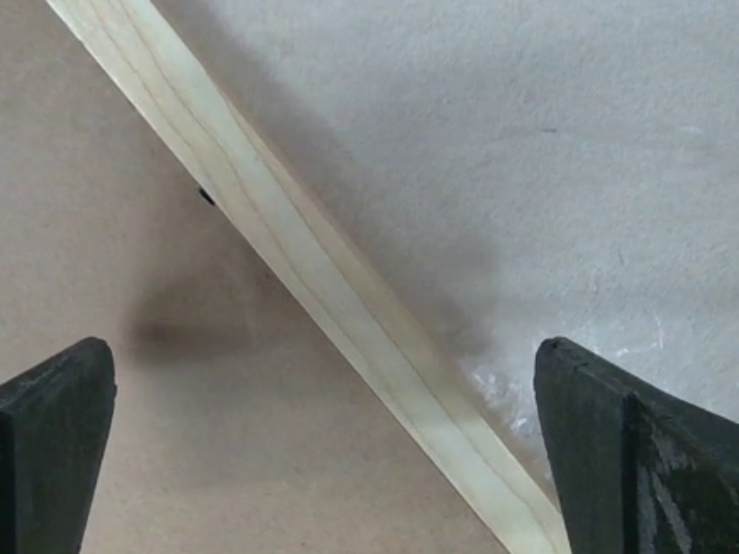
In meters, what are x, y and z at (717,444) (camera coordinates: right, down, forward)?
(0.042, 0.020, 0.091)

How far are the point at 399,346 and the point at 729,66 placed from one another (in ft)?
0.301

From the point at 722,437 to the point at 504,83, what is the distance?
8.8cm

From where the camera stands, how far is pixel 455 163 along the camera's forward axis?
0.523 feet

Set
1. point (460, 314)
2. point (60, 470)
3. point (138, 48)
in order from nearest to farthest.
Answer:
point (60, 470)
point (138, 48)
point (460, 314)

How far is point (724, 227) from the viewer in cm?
16.8

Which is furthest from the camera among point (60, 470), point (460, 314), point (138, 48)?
point (460, 314)

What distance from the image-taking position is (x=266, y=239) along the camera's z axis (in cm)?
15.7

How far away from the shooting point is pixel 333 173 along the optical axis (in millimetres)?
158

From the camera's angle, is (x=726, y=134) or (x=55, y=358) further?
(x=726, y=134)

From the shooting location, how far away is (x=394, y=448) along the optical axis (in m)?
0.177

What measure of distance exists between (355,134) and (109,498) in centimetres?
10.5

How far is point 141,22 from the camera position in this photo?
0.467 feet

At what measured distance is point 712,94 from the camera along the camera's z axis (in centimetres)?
15.9

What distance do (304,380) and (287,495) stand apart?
0.031 metres

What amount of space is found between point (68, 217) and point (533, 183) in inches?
3.97

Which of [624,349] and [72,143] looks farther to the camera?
[624,349]

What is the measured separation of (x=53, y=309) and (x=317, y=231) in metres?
0.062

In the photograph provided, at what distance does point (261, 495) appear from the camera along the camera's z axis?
7.01 inches

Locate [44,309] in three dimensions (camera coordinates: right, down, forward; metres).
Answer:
(-0.073, 0.007, 0.161)

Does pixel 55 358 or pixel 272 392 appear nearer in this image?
pixel 55 358

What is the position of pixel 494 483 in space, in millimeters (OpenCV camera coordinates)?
(29, 49, 175)

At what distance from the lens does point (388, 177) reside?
15.9cm
